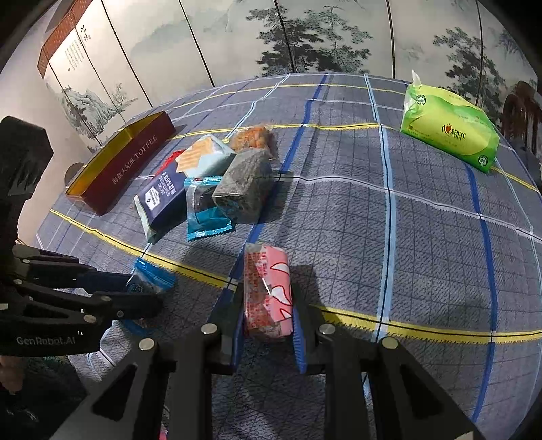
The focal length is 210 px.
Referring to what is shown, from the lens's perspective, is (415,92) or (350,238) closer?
(350,238)

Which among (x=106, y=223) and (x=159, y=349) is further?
(x=106, y=223)

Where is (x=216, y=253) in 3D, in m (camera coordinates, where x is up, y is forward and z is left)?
(-0.015, 0.159, 0.039)

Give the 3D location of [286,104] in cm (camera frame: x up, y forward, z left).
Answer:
(21.3, 29.4, -3.2)

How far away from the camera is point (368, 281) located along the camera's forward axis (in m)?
0.118

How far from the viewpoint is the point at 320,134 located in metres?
0.222

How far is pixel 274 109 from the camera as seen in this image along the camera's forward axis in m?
0.294

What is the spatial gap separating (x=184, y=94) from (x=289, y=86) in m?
1.020

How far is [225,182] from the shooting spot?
15.1 centimetres

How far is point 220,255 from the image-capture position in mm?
157

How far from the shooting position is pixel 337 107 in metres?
0.264

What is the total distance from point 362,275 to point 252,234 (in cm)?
8.6

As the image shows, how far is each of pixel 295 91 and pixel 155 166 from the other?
29.6cm

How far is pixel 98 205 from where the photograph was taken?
24.2cm

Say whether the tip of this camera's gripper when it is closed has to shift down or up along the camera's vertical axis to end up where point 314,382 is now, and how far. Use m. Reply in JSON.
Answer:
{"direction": "down", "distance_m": 0.046}

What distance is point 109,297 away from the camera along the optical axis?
96mm

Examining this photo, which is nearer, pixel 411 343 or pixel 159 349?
pixel 159 349

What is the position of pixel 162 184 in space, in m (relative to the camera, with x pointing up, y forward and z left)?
(0.050, 0.188, 0.106)

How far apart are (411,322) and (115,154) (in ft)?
1.937

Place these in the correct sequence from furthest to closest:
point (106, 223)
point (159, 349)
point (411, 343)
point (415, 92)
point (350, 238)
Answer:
point (106, 223), point (415, 92), point (350, 238), point (411, 343), point (159, 349)

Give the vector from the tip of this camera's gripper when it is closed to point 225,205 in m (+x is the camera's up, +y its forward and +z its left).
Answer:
(0.058, 0.024, 0.033)

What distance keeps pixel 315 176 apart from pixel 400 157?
0.324 feet

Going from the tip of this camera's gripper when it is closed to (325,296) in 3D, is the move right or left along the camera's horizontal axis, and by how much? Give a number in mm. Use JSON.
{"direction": "right", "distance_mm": 34}

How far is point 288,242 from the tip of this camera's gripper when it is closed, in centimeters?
3.9

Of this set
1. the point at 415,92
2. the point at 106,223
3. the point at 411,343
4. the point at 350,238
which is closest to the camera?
the point at 411,343

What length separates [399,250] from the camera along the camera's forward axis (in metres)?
0.124

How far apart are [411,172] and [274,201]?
0.139 metres
